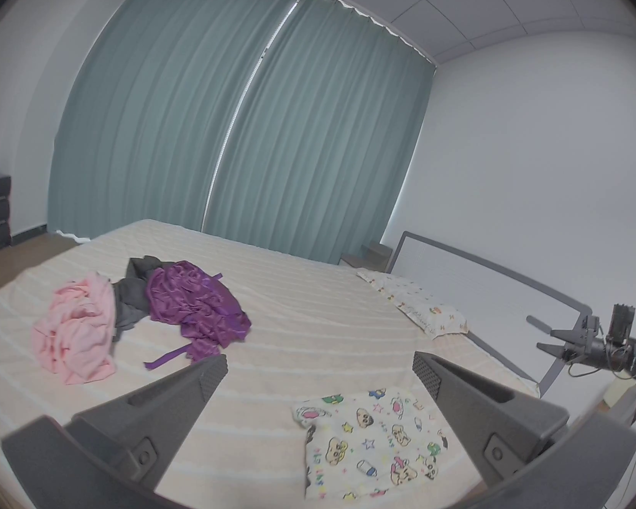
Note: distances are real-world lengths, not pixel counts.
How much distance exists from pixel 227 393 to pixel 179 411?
0.36 meters

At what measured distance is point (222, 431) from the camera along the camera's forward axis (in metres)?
0.24

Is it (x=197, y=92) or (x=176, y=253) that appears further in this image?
(x=197, y=92)

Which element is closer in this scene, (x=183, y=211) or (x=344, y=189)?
(x=183, y=211)

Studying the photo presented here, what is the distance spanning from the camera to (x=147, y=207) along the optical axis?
4.004 feet

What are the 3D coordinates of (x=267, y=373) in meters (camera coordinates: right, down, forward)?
(-0.114, 0.267, 0.395)

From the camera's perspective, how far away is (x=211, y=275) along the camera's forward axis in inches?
28.81

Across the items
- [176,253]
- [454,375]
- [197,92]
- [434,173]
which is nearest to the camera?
[454,375]

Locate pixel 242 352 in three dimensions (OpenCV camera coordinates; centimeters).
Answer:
(-18.3, 23.6, 43.2)

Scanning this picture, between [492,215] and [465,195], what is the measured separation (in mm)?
281

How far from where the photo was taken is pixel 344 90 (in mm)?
1414

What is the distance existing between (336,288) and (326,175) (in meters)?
1.02

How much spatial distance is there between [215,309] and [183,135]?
4.703 feet

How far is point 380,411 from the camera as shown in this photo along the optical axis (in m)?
0.35

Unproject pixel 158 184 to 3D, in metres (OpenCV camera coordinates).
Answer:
(-1.198, -0.534, 1.208)

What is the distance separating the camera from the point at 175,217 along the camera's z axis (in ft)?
4.33

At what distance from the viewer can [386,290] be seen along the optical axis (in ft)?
3.91

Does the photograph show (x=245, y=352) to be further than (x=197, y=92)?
No

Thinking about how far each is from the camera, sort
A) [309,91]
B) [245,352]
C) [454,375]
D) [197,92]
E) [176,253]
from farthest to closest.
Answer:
[309,91], [197,92], [176,253], [245,352], [454,375]

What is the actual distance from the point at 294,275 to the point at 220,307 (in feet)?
1.96

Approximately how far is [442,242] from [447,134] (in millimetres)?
1009

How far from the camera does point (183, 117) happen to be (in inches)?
44.00

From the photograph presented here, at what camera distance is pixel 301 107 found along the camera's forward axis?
1377 millimetres
